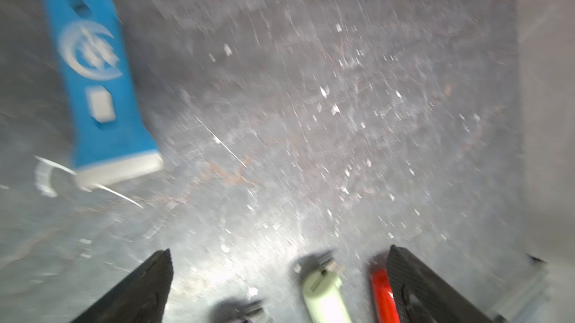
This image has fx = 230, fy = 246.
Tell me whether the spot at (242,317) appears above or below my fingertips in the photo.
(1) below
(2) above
1

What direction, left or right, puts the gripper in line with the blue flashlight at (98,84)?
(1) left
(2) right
1

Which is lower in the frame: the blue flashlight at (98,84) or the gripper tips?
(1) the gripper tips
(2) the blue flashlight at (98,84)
1

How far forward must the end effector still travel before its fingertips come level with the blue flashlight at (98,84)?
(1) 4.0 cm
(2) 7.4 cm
2

